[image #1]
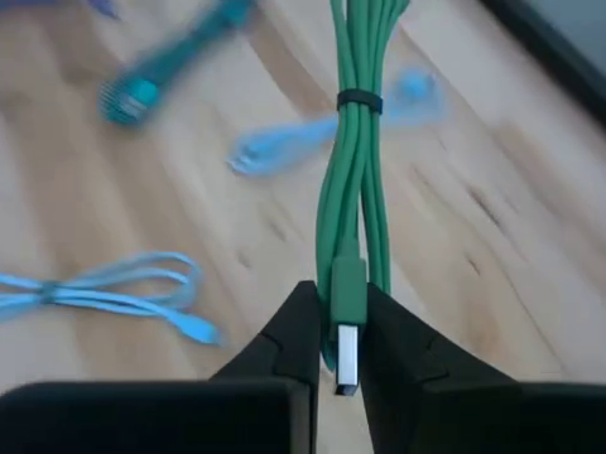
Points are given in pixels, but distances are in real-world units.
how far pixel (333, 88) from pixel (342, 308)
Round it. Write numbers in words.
Twenty-five centimetres.
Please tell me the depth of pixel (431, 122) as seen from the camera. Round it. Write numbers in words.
Thirty-one centimetres.
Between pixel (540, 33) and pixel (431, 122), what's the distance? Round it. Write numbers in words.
Fifteen centimetres.
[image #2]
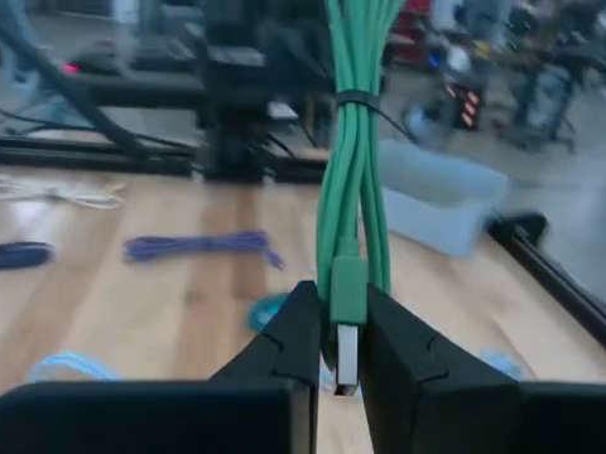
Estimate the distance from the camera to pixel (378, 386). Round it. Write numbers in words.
Eight centimetres.
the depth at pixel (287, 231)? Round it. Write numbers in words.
Fifty-two centimetres.
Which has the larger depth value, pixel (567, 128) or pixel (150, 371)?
Pixel (567, 128).
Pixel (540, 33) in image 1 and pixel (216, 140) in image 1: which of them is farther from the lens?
Pixel (540, 33) in image 1.
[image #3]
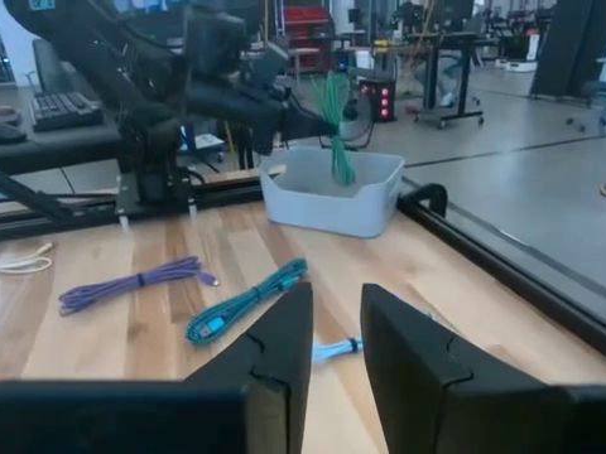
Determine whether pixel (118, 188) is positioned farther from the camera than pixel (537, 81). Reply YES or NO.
NO.
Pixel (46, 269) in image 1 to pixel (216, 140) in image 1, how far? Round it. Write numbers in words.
Twelve centimetres.
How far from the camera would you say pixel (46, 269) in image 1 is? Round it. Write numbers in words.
Twenty-one centimetres.
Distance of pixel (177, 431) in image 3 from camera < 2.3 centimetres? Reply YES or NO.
NO.
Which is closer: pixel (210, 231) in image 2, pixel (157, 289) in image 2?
Pixel (157, 289) in image 2.
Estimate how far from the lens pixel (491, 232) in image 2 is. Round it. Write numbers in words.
Fifty-eight centimetres.
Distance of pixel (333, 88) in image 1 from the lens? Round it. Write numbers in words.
Thirty-one centimetres.
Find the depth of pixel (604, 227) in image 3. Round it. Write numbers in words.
Two hundred fifty-three centimetres.
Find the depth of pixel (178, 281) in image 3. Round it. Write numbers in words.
Forty-nine centimetres.
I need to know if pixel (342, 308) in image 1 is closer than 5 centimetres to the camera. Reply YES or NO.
NO.
